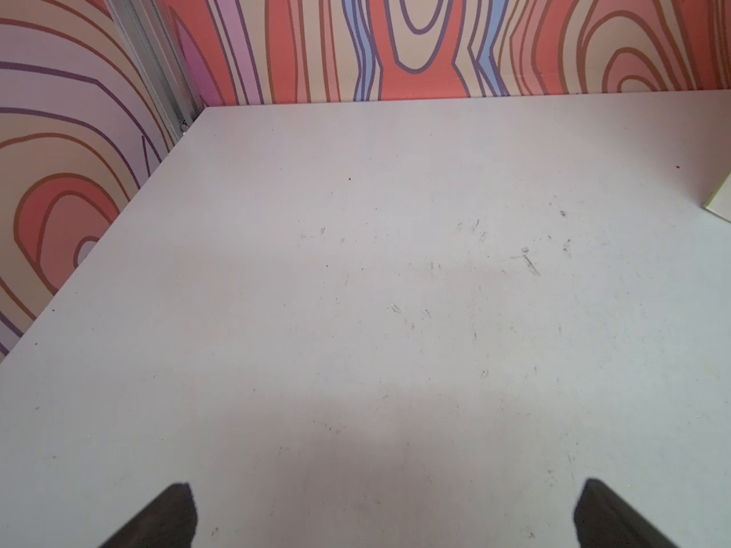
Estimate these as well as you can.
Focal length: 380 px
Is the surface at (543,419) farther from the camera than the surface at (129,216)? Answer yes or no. No
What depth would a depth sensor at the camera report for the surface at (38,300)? ~314 mm
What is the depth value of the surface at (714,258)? ~217 mm
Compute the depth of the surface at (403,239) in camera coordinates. ~258 mm
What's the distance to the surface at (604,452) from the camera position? ~157 mm
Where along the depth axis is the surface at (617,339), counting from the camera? ~191 mm
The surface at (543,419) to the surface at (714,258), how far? ~149 mm
